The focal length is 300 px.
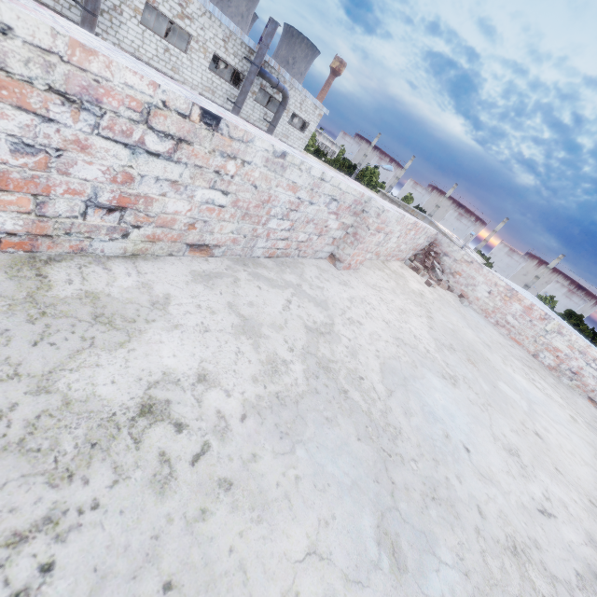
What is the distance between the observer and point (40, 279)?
1.15 m

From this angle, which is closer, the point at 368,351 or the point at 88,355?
the point at 88,355

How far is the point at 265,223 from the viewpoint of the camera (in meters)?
2.13

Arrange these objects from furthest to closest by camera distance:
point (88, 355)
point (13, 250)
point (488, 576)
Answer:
point (488, 576)
point (13, 250)
point (88, 355)

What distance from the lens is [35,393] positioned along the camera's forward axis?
34.0 inches

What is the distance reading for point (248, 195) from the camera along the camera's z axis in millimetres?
1819

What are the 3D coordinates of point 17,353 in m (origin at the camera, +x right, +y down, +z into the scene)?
(-0.86, 0.17, 0.92)

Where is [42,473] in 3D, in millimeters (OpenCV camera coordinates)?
(-637, 435, 742)

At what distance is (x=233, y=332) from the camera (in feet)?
5.06

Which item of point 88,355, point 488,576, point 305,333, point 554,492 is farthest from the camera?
point 554,492

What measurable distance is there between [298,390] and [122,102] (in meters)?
1.38

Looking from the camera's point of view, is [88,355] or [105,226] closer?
[88,355]

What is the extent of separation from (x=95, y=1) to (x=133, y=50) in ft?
10.1

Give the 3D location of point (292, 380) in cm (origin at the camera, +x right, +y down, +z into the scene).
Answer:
(-3, 41, 151)

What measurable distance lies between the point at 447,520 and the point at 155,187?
204 cm

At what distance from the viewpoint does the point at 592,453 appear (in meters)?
3.36

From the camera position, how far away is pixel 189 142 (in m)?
1.34

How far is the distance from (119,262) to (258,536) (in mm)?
1304

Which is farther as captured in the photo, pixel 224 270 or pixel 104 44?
pixel 224 270

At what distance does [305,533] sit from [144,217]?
147 cm

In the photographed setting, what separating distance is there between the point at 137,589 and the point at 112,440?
14.2 inches

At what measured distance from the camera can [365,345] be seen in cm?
226

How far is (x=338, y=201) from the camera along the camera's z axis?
2615 mm
